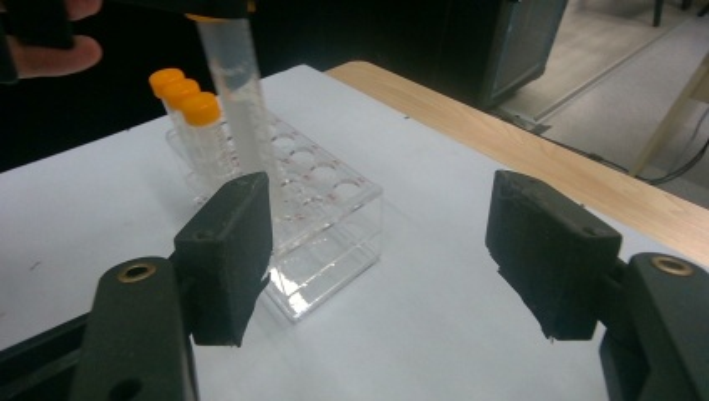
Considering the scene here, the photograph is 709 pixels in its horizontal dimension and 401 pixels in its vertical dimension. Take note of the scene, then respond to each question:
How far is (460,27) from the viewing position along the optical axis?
127.5 centimetres

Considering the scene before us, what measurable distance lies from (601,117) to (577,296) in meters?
2.017

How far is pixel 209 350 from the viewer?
8.92 inches

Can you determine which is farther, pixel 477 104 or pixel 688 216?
pixel 477 104

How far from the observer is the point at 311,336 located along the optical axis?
23.1 cm

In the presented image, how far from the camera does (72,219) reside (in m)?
0.309

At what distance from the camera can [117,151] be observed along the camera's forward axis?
0.380 metres

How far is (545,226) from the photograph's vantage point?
7.8 centimetres

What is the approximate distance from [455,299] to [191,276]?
0.212m

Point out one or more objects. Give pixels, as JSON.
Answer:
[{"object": "clear rack", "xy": [323, 219]}]

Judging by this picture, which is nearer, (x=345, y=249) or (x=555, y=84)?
(x=345, y=249)

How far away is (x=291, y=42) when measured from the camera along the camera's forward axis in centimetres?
128.8

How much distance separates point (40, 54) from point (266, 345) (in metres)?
0.183

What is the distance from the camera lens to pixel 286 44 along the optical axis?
1.274m

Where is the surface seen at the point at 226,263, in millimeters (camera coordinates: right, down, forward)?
(-24, 12, 69)

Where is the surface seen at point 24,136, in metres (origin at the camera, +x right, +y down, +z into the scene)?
(-0.578, -0.113, 0.633)

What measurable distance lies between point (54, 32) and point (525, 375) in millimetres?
276
